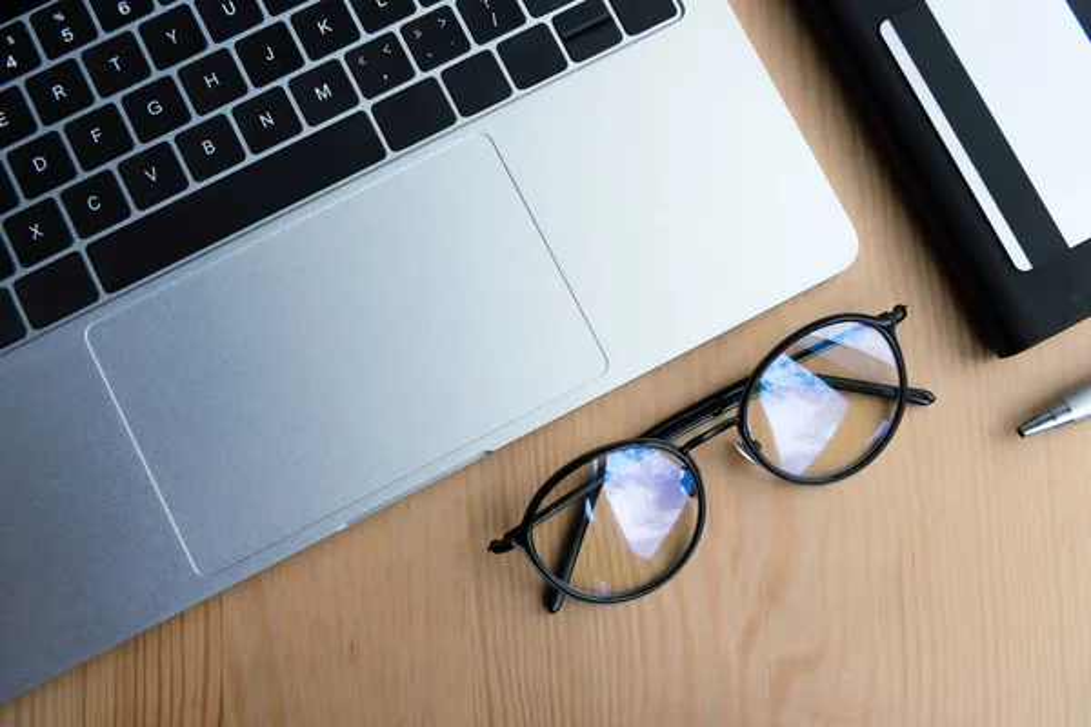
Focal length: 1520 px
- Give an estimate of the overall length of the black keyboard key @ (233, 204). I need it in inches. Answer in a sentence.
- I make the black keyboard key @ (233, 204) about 3.5 in.
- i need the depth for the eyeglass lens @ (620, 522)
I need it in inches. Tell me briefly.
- Looks like 18.3 in.
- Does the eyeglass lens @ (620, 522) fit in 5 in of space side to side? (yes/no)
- yes
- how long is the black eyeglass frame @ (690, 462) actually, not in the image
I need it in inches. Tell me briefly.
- close to 5.4 in
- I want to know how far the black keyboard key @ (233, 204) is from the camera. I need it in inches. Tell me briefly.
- About 17.2 in.
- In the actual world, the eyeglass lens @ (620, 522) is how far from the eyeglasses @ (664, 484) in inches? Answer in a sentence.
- It's about 0.7 in.
